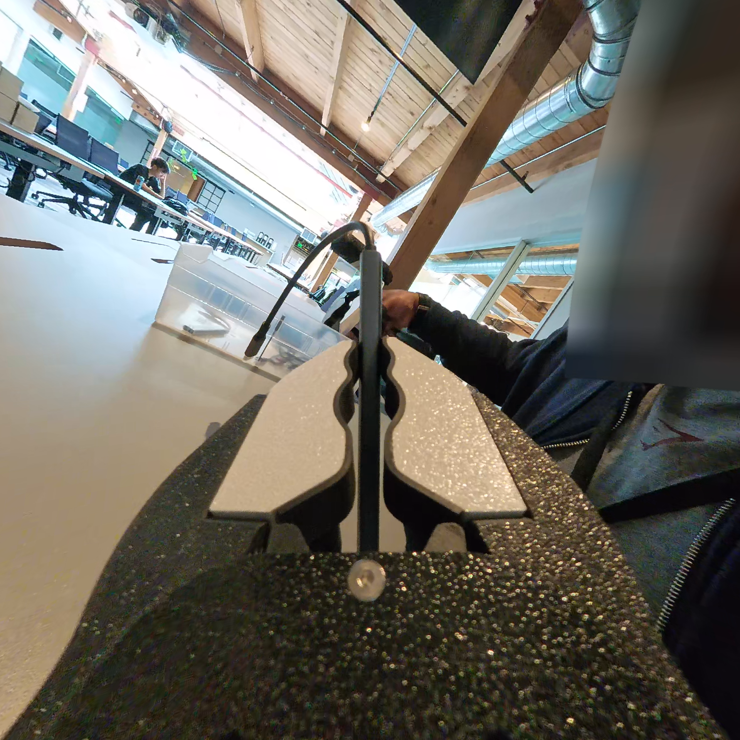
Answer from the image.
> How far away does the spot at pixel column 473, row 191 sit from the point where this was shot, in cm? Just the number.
469.5
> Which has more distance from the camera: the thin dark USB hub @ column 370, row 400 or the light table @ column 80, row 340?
light table
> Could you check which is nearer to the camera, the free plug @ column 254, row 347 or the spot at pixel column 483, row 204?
free plug @ column 254, row 347
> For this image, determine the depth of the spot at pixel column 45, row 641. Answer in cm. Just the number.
10.2
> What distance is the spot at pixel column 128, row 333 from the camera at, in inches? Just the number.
12.7
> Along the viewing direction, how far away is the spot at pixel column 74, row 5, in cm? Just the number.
435.0
